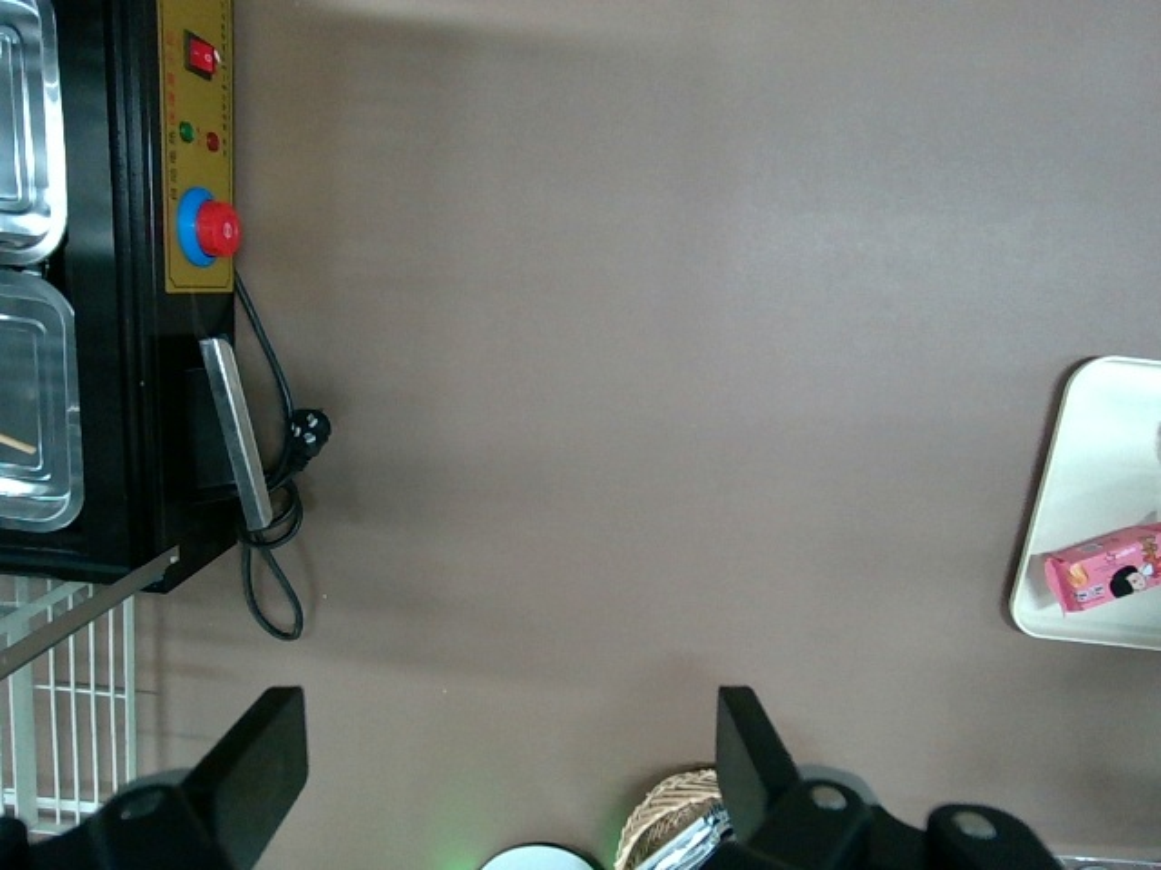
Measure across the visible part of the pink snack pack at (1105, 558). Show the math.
Physical size ≈ 4.9 cm
Opposite edges: (1098, 537), (1118, 596)
Size in the image = √((1118 - 1098)² + (596 - 537)²) = 62 px
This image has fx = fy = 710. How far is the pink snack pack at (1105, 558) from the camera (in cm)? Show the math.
Depth = focal length · physical size / size in the image = 710 · 4.9 / 62 = 56.1 cm
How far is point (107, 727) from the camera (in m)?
0.695
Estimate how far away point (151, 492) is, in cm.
48.4
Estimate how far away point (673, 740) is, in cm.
68.1
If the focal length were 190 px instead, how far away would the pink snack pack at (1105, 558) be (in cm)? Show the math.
Depth = focal length · physical size / size in the image = 190 · 4.9 / 62 = 15.0 cm
